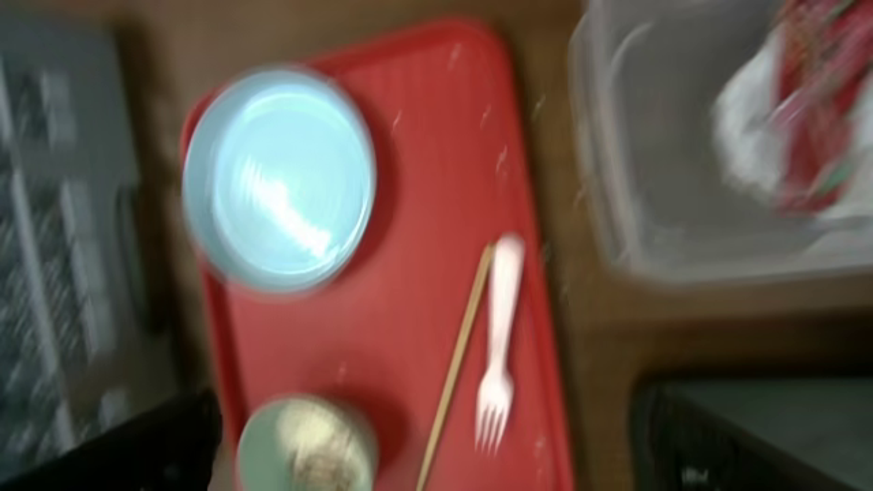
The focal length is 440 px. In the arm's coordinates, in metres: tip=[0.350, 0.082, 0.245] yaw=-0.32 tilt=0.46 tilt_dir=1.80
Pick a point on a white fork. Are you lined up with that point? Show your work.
White fork: pixel (495, 388)
Going straight down, the gripper lands at: (515, 277)
Error right in the image ≈ -0.014 m
Error up in the image ≈ -0.088 m
Image right, in the arm's axes = (cos(yaw), sin(yaw)) = (cos(-0.32), sin(-0.32)) = (0.949, -0.315)
Image up, in the arm's axes = (-sin(yaw), cos(yaw)) = (0.315, 0.949)
Move = error right × image right + error up × image up = -0.014 × (0.949, -0.315) + (-0.088) × (0.315, 0.949) = (-0.041, -0.079) m
New position = tip + move = (0.350, 0.082) + (-0.041, -0.079) = (0.309, 0.003) m
Length of the move = √((-0.041)² + (-0.079)²) = 0.089 m
Lined up (within 0.02 m)? 0.089 ≥ 0.02, so no
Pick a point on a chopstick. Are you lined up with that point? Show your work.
Chopstick: pixel (480, 278)
Going straight down, the gripper lands at: (515, 277)
Error right in the image ≈ -0.028 m
Error up in the image ≈ -0.003 m
Image right, in the arm's axes = (cos(yaw), sin(yaw)) = (cos(-0.32), sin(-0.32)) = (0.949, -0.315)
Image up, in the arm's axes = (-sin(yaw), cos(yaw)) = (0.315, 0.949)
Move = error right × image right + error up × image up = -0.028 × (0.949, -0.315) + (-0.003) × (0.315, 0.949) = (-0.028, 0.006) m
New position = tip + move = (0.350, 0.082) + (-0.028, 0.006) = (0.322, 0.088) m
Length of the move = √((-0.028)² + 0.006²) = 0.029 m
Lined up (within 0.02 m)? 0.029 ≥ 0.02, so no
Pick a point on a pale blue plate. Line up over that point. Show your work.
Pale blue plate: pixel (280, 165)
Going straight down, the gripper lands at: (515, 277)
Error right in the image ≈ -0.204 m
Error up in the image ≈ 0.089 m
Image right, in the arm's axes = (cos(yaw), sin(yaw)) = (cos(-0.32), sin(-0.32)) = (0.949, -0.315)
Image up, in the arm's axes = (-sin(yaw), cos(yaw)) = (0.315, 0.949)
Move = error right × image right + error up × image up = -0.204 × (0.949, -0.315) + 0.089 × (0.315, 0.949) = (-0.166, 0.149) m
New position = tip + move = (0.350, 0.082) + (-0.166, 0.149) = (0.184, 0.231) m
Length of the move = √((-0.166)² + 0.149²) = 0.223 m
Lined up before the move (within 0.02 m)? 0.223 ≥ 0.02, so no
